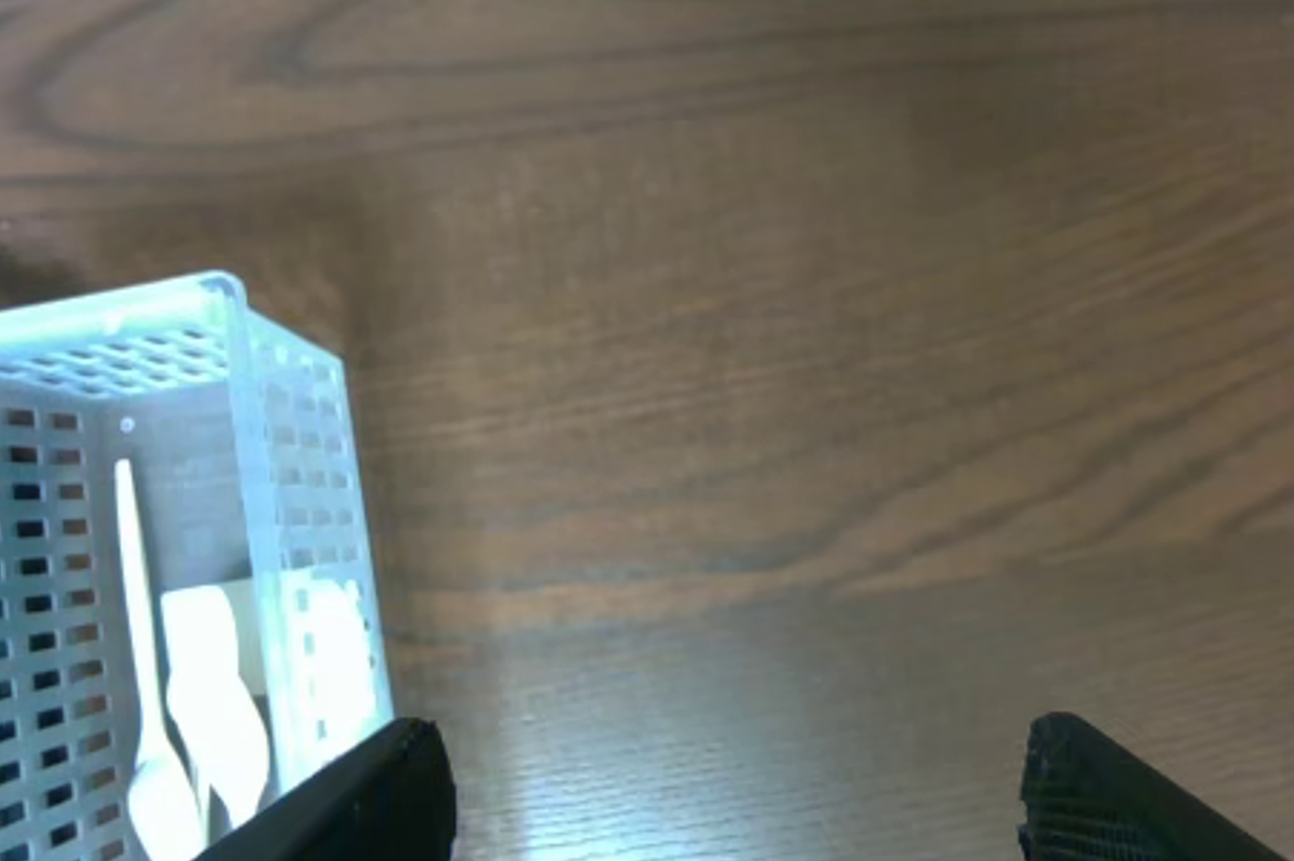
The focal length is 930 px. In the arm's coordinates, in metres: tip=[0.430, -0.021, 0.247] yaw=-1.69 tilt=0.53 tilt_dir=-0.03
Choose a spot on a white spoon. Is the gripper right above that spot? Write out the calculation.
White spoon: at (164, 810)
Spot straight below the gripper: (757, 610)
Offset right in the picture ≈ -0.221 m
Offset up in the picture ≈ -0.078 m
Picture right, in the arm's axes = (cos(yaw), sin(yaw)) = (cos(-1.69), sin(-1.69)) = (-0.119, -0.993)
Picture up, in the arm's axes = (-sin(yaw), cos(yaw)) = (0.993, -0.119)
Move = offset right · picture right + offset up · picture up = -0.221 · (-0.119, -0.993) + (-0.078) · (0.993, -0.119) = (-0.051, 0.229) m
Target = tip + move = (0.430, -0.021) + (-0.051, 0.229) = (0.379, 0.208) m
Length of the move = √((-0.051)² + 0.229²) = 0.235 m
Lined up (within 0.02 m)? 0.235 ≥ 0.02, so no
